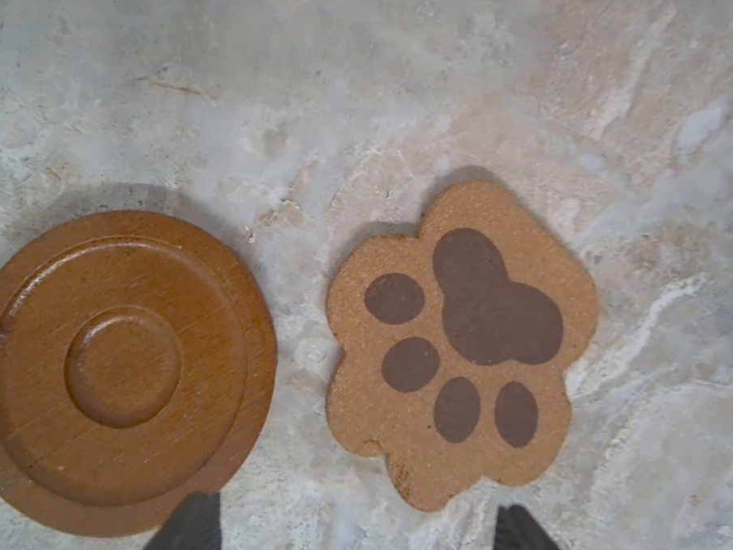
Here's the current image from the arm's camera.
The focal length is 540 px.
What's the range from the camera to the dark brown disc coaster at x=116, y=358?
20.2 cm

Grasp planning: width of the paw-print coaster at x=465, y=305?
12.0 cm

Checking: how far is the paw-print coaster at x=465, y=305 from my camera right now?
23.0 cm

